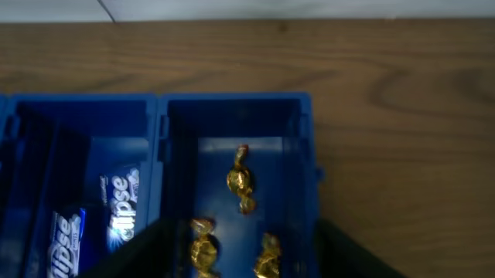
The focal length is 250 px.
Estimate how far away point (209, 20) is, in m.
0.281
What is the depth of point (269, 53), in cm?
26.7
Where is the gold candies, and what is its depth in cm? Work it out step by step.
Position in the image: (240, 179)
Edge pixels: (236, 151), (244, 214)
Size in pixels = sqrt((244 - 236)^2 + (214 - 151)^2) = 64 px
Actual size: about 5.6 cm
Depth = focal length * actual size / size in pixels = 250 * 5.6 / 64 = 21.9 cm
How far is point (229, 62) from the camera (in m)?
0.265
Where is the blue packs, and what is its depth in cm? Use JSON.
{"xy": [116, 208], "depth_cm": 20.4}
